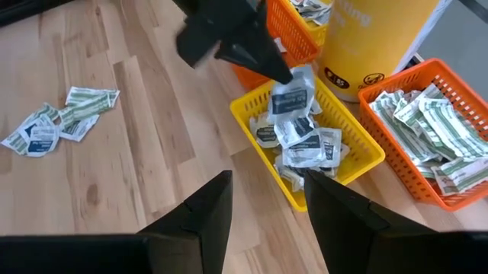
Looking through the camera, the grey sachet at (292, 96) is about 9.6 inches away.
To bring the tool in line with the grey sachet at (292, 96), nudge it right.
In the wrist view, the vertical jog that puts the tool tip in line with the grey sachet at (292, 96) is 0.3 inches up.
